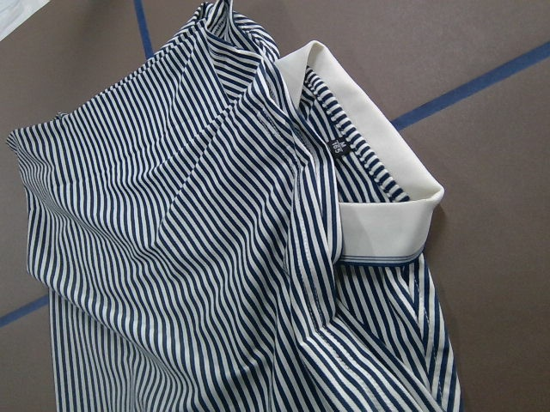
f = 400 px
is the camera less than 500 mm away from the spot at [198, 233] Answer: yes
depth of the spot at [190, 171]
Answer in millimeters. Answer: 340 mm
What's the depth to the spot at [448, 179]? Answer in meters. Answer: 0.257 m
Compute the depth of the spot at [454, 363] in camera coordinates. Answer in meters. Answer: 0.228 m
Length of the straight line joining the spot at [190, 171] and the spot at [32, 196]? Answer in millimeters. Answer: 204 mm
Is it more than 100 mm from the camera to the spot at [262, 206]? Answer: yes
